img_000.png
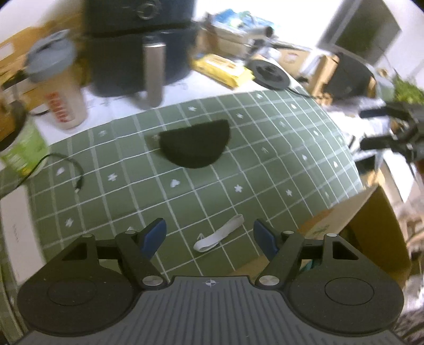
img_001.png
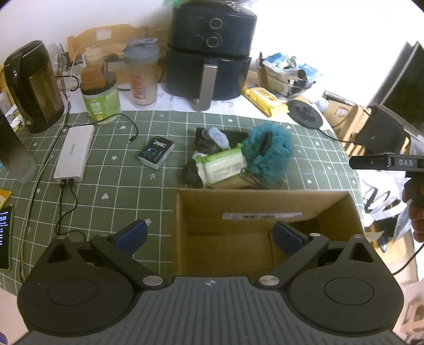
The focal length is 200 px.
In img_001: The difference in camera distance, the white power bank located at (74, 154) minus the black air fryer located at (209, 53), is -8 centimeters.
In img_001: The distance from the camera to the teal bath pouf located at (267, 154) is 37 centimeters.
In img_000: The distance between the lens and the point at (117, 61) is 29 centimeters.
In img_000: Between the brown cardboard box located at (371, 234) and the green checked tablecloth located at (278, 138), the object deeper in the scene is the green checked tablecloth.
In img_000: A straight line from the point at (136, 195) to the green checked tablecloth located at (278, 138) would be 32 centimeters long.
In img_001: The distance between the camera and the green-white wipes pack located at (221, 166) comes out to 38 centimeters.
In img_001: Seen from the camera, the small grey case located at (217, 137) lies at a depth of 38 centimeters.
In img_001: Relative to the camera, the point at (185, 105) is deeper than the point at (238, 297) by 50 centimeters.
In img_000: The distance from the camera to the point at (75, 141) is 31 centimeters.
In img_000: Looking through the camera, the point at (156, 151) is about 34 centimeters away.
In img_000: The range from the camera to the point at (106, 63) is 29 centimeters.
